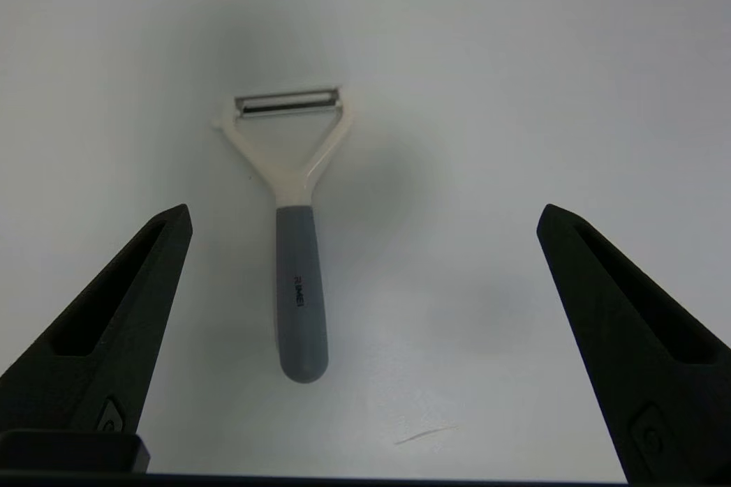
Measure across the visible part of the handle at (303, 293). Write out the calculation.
Real size: about 2.2 cm
Opposite edges: (276, 296), (322, 292)
Size in pixels = sqrt((322 - 276)^2 + (296 - 292)^2) = 46 px
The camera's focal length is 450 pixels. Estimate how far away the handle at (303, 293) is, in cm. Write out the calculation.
Depth = focal length * real size / size in pixels = 450 * 2.2 / 46 = 21.5 cm
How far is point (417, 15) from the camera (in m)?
0.259
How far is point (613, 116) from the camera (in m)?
0.253
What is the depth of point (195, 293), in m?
0.237
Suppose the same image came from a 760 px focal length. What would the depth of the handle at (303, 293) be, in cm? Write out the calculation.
Depth = focal length * real size / size in pixels = 760 * 2.2 / 46 = 36.3 cm
